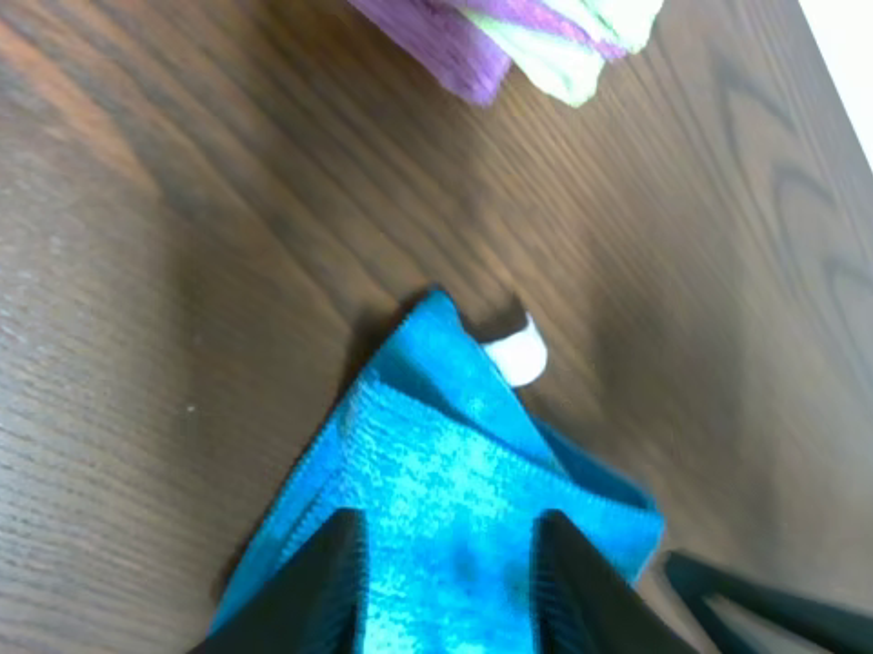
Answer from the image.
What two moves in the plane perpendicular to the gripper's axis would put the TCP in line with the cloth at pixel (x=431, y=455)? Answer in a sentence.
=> Move the gripper 0.3 centimetres left and 5.6 centimetres down.
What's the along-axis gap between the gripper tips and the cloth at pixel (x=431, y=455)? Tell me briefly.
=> The cloth at pixel (x=431, y=455): 9.2 centimetres.
